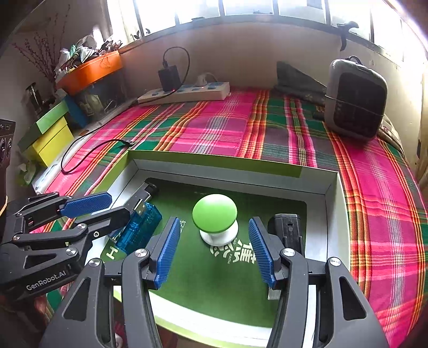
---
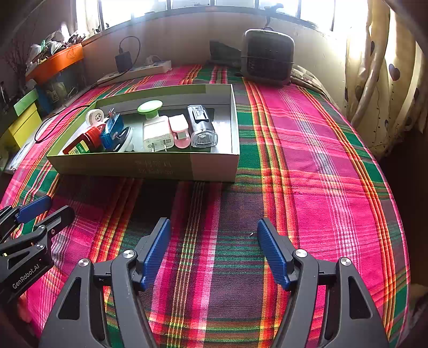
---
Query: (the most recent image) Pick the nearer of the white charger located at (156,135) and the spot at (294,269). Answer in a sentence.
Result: Between the white charger located at (156,135) and the spot at (294,269), the lens is nearest to the spot at (294,269).
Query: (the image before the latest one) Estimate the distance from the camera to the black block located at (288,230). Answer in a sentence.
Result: The estimated depth of the black block located at (288,230) from the camera is 110 mm.
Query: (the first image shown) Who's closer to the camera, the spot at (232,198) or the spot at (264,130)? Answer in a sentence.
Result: Between the spot at (232,198) and the spot at (264,130), the lens is nearest to the spot at (232,198).
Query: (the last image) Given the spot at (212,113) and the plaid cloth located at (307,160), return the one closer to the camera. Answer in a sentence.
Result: In the depth comparison of the spot at (212,113) and the plaid cloth located at (307,160), the closer one is the plaid cloth located at (307,160).
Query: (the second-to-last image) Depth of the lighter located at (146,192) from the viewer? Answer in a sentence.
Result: In camera coordinates, the lighter located at (146,192) has a depth of 170 mm.
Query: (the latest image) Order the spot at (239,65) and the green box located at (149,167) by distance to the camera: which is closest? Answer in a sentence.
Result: Looking at the spot at (239,65) and the green box located at (149,167), what sits nearer the lens is the green box located at (149,167).
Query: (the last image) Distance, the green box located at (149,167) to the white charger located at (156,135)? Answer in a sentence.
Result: A straight line from the green box located at (149,167) to the white charger located at (156,135) would be 42 mm long.
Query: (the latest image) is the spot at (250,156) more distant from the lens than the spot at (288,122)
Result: No
